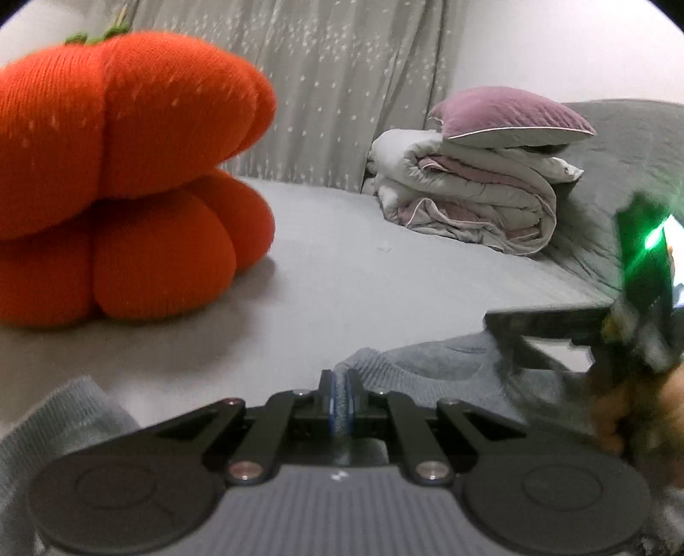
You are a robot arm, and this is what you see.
Estimate, in the real 3D scene, the distance from the spot at (595, 163) to the spot at (346, 244). (in centimetres) No need to be exact. Answer in a sentence.
The direct distance between the spot at (595, 163) and the spot at (346, 244) works out to 83 cm.

Does the spot at (458, 67) lie beyond 70 cm of the camera?
Yes.

From the camera's viewpoint, is the spot at (595, 163) closer in than the spot at (462, 69)?
Yes.

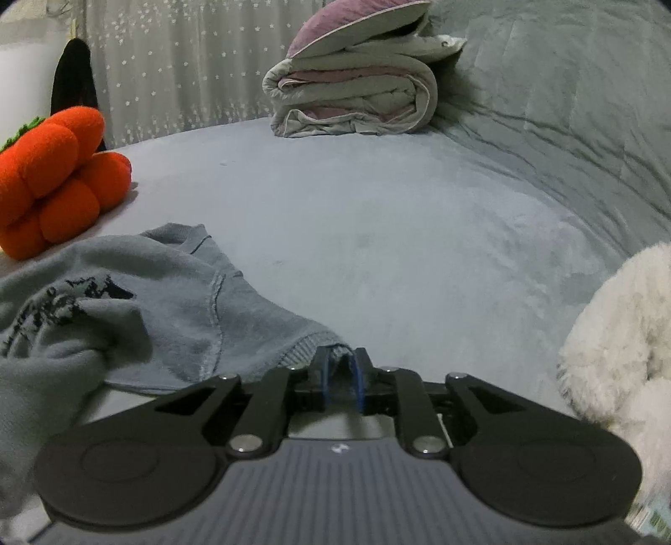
Estimate, in the real 3D scene, the distance from the spot at (304, 377) to the spot at (424, 47). (in centimetres) No need to be exact. Answer in a sentence.
The direct distance between the spot at (304, 377) and the spot at (424, 47) works out to 92 cm.

Does the spot at (427, 351) lie beyond 40 cm of the camera?
No.

From the camera's viewpoint, is the spot at (424, 47) closer in than the spot at (328, 281)?
No.

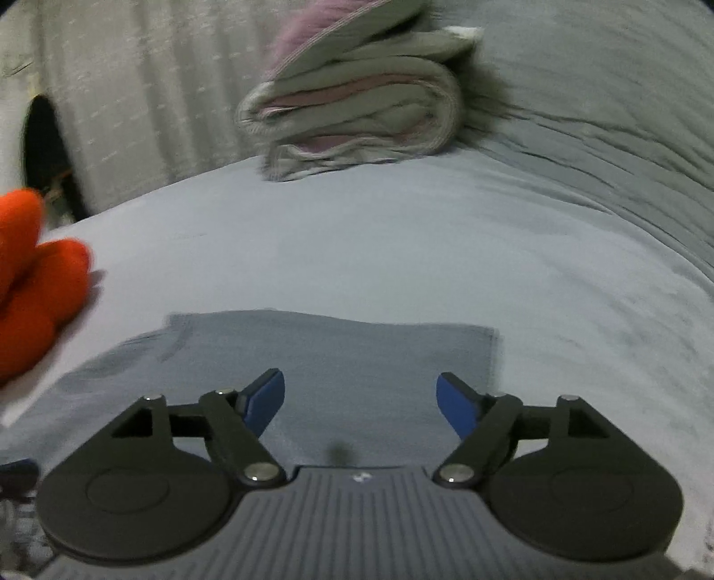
Estimate, in the real 3D scene, the distance from the spot at (348, 388) to the spot at (427, 111). (in centimetres) No need to be exact. Answer in a sentence.
The direct distance between the spot at (348, 388) and the spot at (427, 111) works out to 64 cm.

Does the spot at (460, 258) lie beyond 21 cm of the camera?
Yes.

From the camera's viewpoint, is the spot at (313, 203) closer in than the spot at (427, 111)?
Yes.

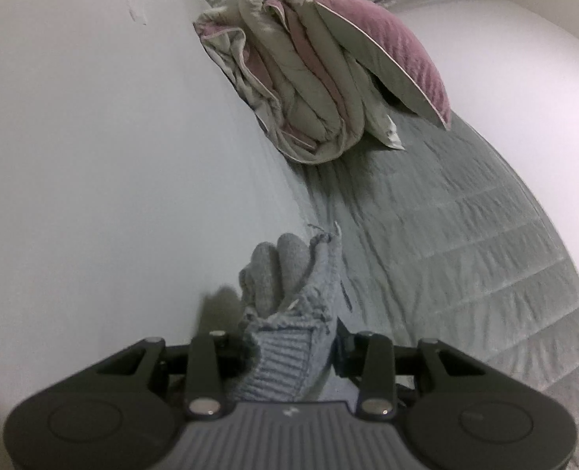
Estimate, in the real 3D scene, the distance from the spot at (286, 163) to the spot at (200, 323). (in centimetres) No need to be exact. Answer in a sentence.
The direct distance between the spot at (286, 163) and the spot at (200, 323) works out to 52 cm.

Does the spot at (158, 335) lie beyond 5.7 cm of the camera?
Yes.

From the camera's viewpoint, is the spot at (200, 323) closer in than the spot at (363, 230)?
Yes.

